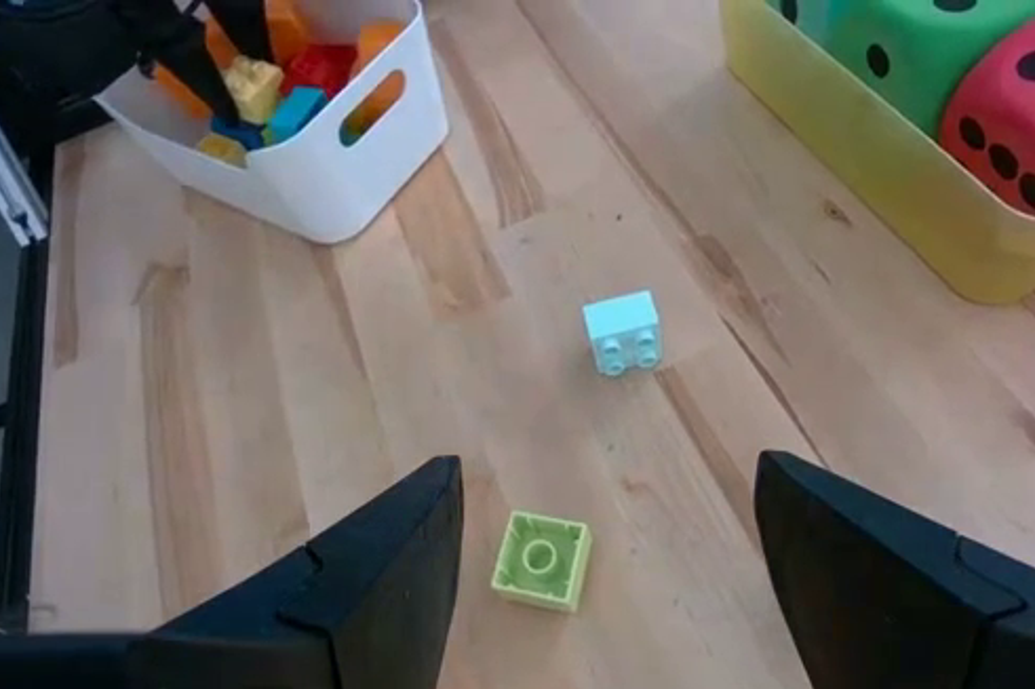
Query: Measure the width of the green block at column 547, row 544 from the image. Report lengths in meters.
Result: 0.035m.
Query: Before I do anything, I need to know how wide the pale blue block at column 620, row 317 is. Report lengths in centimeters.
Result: 3.0cm.
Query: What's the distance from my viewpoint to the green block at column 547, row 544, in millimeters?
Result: 273mm.
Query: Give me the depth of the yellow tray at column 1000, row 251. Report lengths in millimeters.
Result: 280mm.
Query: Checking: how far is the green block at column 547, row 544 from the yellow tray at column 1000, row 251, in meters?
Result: 0.221m.
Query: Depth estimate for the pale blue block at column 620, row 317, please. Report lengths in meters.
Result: 0.312m.
